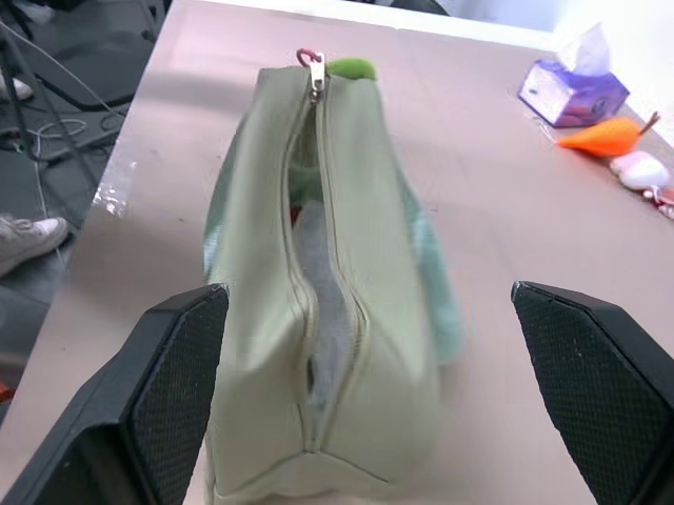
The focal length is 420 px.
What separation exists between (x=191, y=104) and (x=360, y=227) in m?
0.383

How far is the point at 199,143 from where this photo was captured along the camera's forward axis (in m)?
0.440

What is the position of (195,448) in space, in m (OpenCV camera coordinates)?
(-0.026, 0.037, 0.078)

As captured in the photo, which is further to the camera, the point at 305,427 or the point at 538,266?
the point at 538,266

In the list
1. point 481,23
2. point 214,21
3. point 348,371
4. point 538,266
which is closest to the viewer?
point 348,371

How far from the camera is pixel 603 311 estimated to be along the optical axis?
0.076 m

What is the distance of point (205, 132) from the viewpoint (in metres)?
0.456

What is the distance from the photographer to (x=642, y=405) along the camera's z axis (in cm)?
6.1

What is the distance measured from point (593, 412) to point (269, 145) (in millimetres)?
178

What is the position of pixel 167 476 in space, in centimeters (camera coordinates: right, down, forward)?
(-2.7, 3.6, 6.6)

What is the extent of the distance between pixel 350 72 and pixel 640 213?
422mm

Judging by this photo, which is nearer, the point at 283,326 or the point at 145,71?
the point at 283,326

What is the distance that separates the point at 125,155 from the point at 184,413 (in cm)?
39.7

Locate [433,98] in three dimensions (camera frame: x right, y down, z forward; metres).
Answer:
(0.143, -0.224, 0.599)

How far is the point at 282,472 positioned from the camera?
16.7cm

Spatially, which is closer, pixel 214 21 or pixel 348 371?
pixel 348 371

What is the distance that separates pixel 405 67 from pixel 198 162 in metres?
0.394

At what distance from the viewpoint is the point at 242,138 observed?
0.214m

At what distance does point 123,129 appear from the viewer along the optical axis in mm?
429

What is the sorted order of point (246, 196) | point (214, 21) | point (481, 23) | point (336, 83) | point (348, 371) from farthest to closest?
1. point (481, 23)
2. point (214, 21)
3. point (336, 83)
4. point (246, 196)
5. point (348, 371)

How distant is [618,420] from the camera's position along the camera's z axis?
66 millimetres

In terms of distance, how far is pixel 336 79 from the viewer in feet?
0.825
